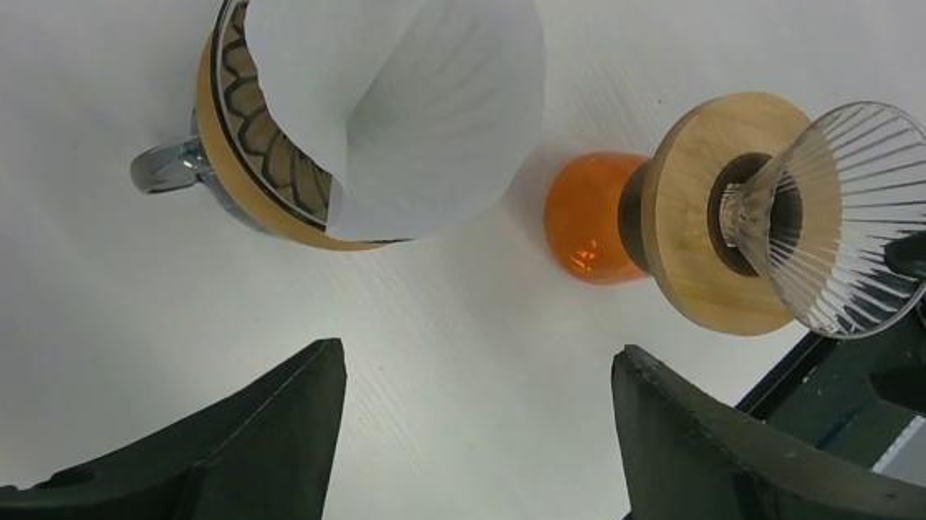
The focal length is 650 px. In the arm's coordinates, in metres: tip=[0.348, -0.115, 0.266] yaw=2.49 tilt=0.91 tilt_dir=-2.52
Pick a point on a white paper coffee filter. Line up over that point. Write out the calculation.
White paper coffee filter: pixel (393, 30)
Spot straight below the gripper: (330, 306)
Gap right in the image ≈ 0.005 m
Gap up in the image ≈ 0.113 m
Image right, in the arm's axes = (cos(yaw), sin(yaw)) = (cos(2.49), sin(2.49)) = (-0.795, 0.606)
Image up, in the arm's axes = (-sin(yaw), cos(yaw)) = (-0.606, -0.795)
Move = gap right × image right + gap up × image up = 0.005 × (-0.795, 0.606) + 0.113 × (-0.606, -0.795) = (-0.072, -0.087) m
Goal = tip + move = (0.348, -0.115) + (-0.072, -0.087) = (0.276, -0.202) m
Length of the move = √((-0.072)² + (-0.087)²) = 0.113 m
Lined up before the move (within 0.02 m)? 0.113 ≥ 0.02, so no
